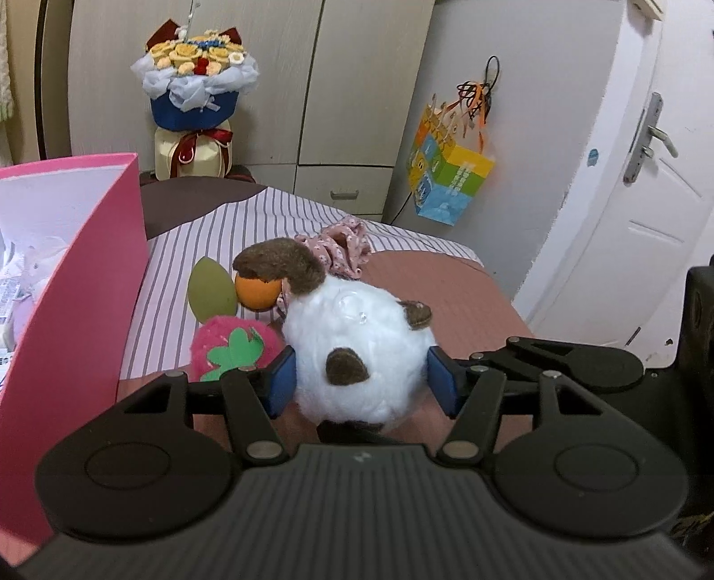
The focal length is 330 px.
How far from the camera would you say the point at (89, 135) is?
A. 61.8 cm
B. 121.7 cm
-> A.
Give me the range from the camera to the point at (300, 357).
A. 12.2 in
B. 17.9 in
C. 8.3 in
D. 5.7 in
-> D.
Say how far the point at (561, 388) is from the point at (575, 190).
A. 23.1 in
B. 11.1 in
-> A.
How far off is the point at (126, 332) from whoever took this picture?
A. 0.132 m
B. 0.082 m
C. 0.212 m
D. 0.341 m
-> C.
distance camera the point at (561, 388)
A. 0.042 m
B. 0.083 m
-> B.
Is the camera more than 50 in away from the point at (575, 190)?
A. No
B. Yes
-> A.
